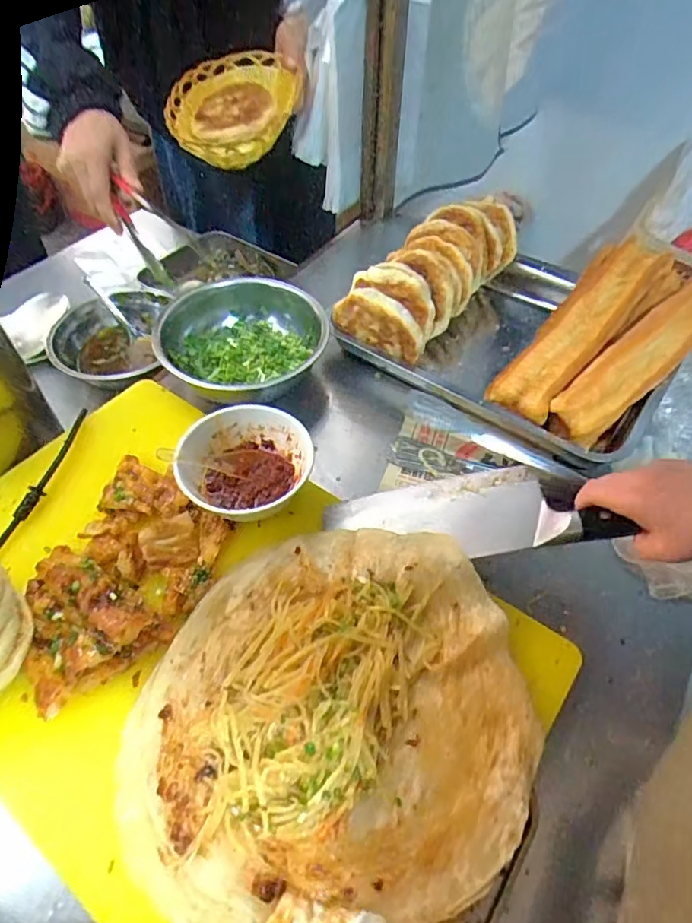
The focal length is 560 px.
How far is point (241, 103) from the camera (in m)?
0.713
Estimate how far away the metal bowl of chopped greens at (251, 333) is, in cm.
67.0
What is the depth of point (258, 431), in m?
0.504
